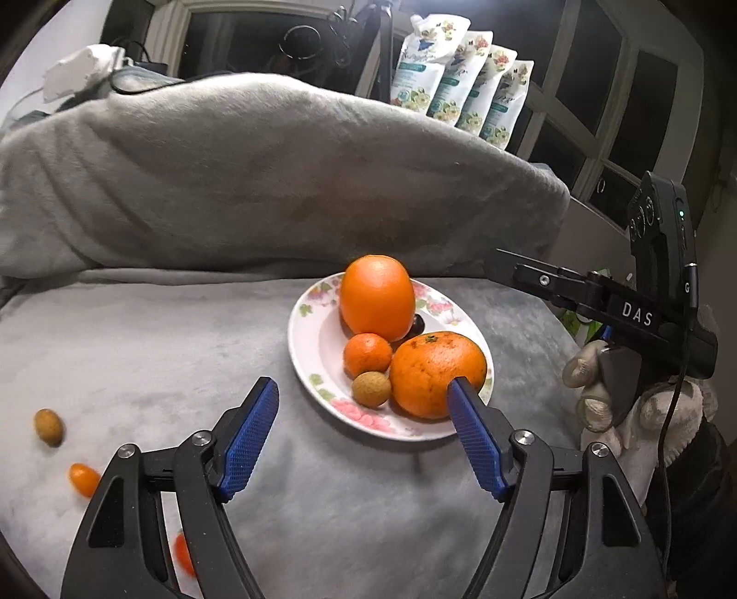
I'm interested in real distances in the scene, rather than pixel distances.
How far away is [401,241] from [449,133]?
0.137 meters

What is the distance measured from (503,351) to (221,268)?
1.071 ft

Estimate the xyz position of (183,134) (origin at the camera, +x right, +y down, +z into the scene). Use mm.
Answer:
(-142, -136, 160)

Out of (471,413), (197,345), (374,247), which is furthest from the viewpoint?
(374,247)

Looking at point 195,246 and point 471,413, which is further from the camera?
point 195,246

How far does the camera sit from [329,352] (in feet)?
0.747

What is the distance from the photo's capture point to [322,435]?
183 mm

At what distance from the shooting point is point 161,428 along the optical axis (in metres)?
0.146

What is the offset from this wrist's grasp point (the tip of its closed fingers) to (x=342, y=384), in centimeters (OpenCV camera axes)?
(-1.5, 2.4, 7.7)

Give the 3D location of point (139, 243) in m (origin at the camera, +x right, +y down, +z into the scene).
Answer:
(-0.223, -0.063, 0.213)

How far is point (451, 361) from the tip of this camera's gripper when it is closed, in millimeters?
69

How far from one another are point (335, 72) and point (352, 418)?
36.4cm

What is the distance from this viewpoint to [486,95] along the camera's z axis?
0.368m

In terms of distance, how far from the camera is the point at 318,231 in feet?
0.879

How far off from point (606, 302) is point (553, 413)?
7.75 inches

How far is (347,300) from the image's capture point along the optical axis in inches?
9.00

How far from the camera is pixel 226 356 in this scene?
207 millimetres

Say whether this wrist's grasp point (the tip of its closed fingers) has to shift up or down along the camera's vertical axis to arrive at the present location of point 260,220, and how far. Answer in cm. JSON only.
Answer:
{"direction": "up", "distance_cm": 11.4}

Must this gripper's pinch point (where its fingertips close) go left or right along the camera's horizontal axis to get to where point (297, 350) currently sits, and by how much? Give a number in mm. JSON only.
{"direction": "left", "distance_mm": 47}

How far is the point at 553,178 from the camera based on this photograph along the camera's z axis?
34.7 cm

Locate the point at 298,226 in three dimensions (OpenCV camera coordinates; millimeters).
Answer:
(-61, -76, 255)

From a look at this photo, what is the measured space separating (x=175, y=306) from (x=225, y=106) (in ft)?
0.602

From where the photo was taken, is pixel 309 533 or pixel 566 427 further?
pixel 566 427

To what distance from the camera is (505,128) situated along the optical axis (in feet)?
1.375

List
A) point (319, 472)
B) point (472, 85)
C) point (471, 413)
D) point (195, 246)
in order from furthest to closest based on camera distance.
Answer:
point (472, 85)
point (195, 246)
point (319, 472)
point (471, 413)

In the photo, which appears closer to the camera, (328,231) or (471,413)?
(471,413)

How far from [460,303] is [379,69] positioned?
1.035ft
